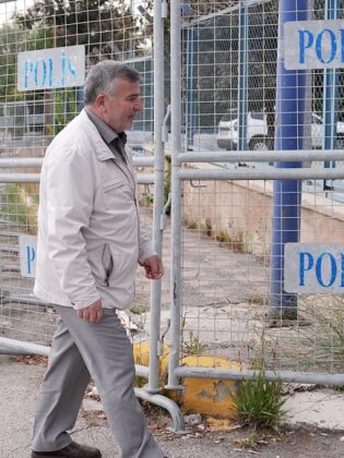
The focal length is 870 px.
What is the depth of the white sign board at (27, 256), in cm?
587.9
